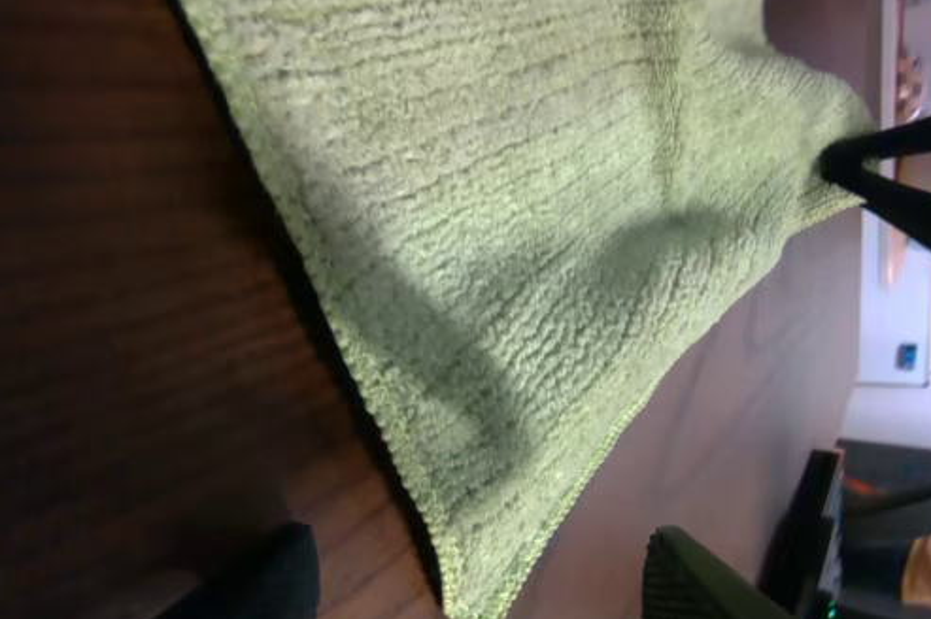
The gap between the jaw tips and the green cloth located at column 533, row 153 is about 8.5 centimeters.
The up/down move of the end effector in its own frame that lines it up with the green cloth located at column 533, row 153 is 4.9 centimeters up.
